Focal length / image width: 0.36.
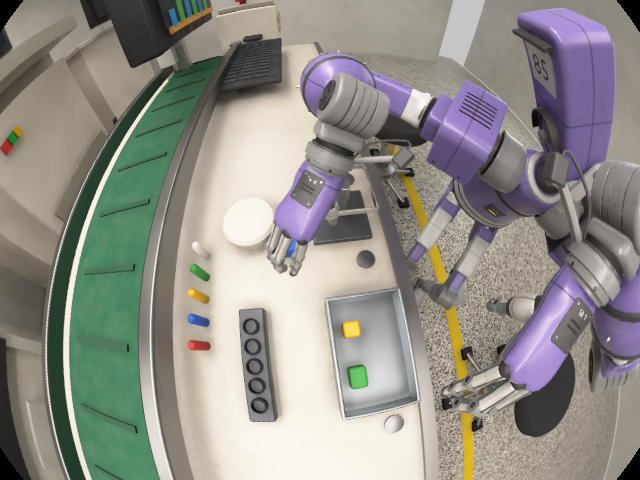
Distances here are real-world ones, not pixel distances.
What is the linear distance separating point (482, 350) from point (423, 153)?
1625mm

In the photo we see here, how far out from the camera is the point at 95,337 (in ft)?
1.009

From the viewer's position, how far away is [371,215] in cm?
52.9

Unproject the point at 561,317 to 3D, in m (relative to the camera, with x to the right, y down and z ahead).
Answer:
(0.181, 0.058, 0.096)

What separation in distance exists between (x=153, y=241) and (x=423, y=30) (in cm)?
456.5

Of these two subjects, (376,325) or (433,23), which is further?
(433,23)

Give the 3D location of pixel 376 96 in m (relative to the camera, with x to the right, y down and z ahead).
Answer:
(0.063, -0.160, 0.217)

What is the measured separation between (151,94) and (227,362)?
1187 mm

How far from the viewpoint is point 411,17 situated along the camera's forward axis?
223.1 centimetres

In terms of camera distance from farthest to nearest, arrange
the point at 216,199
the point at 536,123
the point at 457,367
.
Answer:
the point at 457,367
the point at 216,199
the point at 536,123

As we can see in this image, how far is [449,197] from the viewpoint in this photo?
157.8 cm

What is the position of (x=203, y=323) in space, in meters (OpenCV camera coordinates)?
(-0.228, 0.164, 0.391)

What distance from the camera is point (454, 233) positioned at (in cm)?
143.9

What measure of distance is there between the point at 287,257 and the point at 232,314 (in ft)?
0.544

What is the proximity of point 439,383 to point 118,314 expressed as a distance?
146.3 cm

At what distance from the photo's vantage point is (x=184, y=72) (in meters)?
0.853

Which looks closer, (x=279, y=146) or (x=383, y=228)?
(x=383, y=228)

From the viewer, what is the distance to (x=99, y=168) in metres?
0.493

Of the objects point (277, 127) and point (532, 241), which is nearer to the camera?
point (277, 127)

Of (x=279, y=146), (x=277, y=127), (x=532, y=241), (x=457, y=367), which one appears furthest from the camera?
(x=532, y=241)

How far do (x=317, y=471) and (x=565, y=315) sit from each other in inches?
18.64

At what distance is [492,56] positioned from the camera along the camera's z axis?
236.8 centimetres

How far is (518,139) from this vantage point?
2.090 meters
